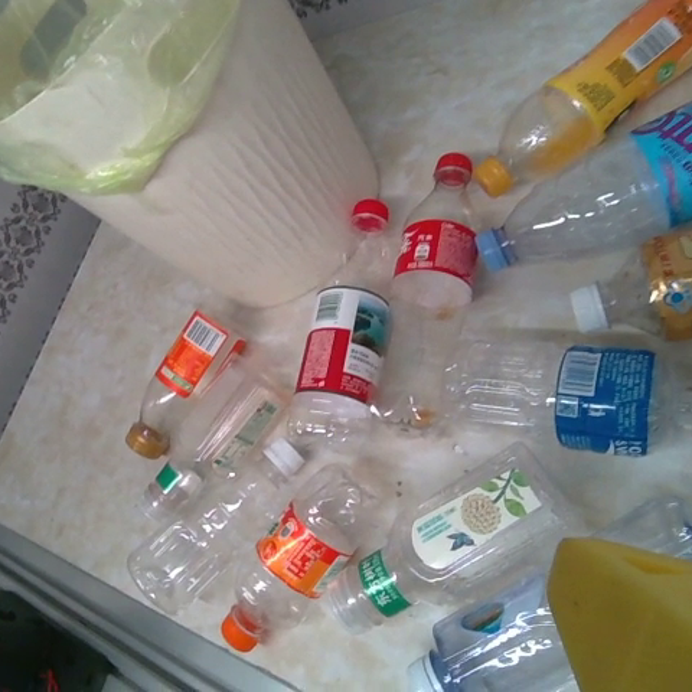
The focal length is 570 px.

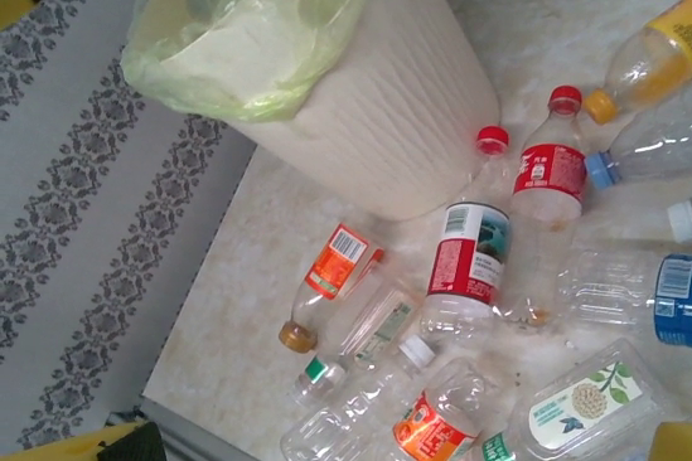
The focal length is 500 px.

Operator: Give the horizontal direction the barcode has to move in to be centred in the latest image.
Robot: left
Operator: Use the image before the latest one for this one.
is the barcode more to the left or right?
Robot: right
